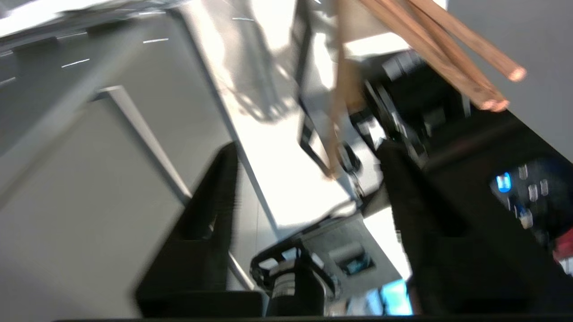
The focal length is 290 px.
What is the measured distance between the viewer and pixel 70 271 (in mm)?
272

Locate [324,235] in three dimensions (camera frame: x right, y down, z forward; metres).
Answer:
(0.058, 0.100, 0.423)

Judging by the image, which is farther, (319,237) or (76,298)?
(319,237)

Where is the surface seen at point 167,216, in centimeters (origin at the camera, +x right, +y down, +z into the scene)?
(-17.7, 7.6, 44.2)

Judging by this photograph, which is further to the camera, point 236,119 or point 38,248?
point 236,119

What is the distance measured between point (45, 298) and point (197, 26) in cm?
67.2

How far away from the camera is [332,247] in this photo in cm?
42.6

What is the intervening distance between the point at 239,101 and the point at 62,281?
66.7 cm

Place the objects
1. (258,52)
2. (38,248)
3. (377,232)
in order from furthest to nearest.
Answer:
(258,52) → (377,232) → (38,248)

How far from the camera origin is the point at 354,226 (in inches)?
15.89

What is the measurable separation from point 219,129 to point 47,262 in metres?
0.579

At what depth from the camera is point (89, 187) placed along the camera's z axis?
31.8 cm

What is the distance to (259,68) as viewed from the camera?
79.5cm

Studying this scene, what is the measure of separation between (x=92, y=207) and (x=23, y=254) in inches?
3.15

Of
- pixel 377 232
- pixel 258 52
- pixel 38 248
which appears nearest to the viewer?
pixel 38 248

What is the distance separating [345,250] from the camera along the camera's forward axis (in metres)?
0.422

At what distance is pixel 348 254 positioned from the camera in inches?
16.66

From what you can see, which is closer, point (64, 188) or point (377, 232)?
point (64, 188)

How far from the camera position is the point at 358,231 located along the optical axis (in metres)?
0.404

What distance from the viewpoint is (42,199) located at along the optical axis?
0.875 feet

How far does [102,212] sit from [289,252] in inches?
10.31

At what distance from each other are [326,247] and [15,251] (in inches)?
13.49

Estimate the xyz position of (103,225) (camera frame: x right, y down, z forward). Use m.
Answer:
(-0.199, 0.065, 0.322)
